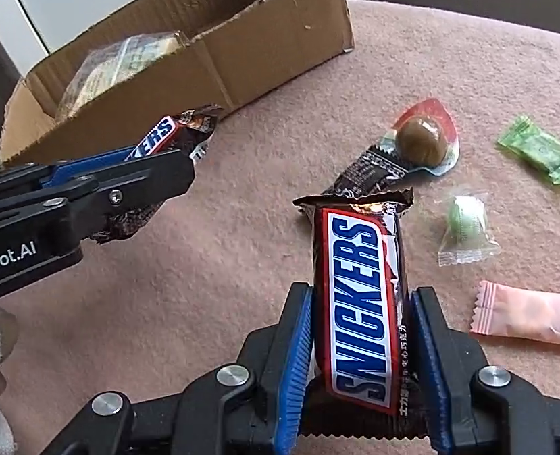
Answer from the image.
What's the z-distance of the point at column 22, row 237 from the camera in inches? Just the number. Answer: 3.8
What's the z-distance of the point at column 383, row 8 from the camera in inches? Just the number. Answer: 11.9
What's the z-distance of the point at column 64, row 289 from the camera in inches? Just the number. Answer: 8.8
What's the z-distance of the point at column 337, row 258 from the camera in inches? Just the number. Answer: 4.5
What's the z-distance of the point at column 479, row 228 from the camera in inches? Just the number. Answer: 6.5
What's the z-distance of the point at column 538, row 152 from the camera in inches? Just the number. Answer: 6.8
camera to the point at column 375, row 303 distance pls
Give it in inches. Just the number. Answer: 4.3
